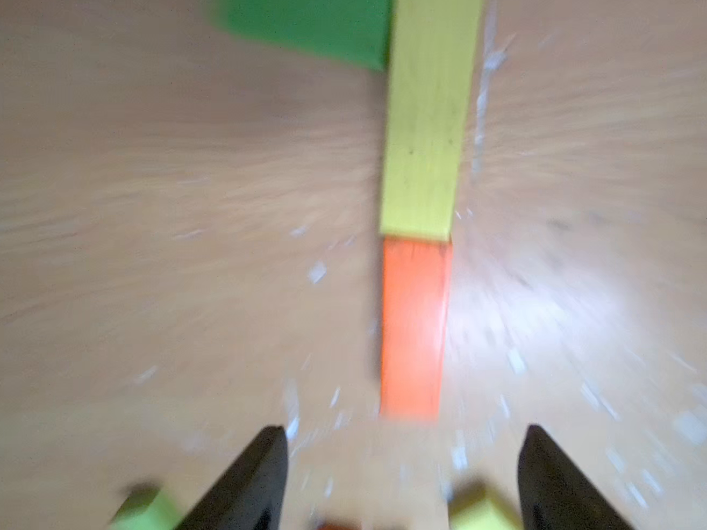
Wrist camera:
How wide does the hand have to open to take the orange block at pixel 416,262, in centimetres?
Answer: 3.0 centimetres
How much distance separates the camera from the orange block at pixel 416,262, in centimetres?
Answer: 16.2 centimetres
